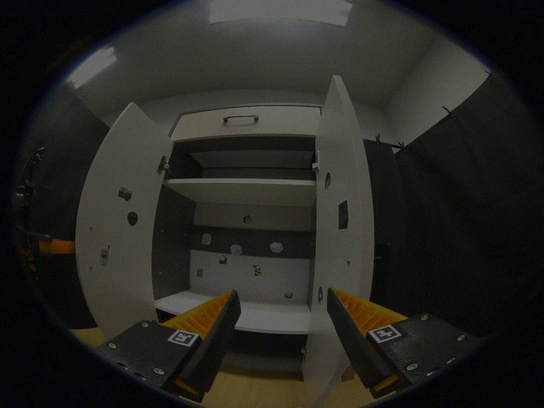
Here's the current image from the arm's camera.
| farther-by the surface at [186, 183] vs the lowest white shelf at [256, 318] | 8 cm |
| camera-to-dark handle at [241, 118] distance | 57 cm |
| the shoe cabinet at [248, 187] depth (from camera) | 54 cm |
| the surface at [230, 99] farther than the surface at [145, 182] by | 141 cm |
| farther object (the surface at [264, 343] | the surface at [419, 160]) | the surface at [419, 160] |
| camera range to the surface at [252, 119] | 57 cm |
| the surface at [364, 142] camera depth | 112 cm |
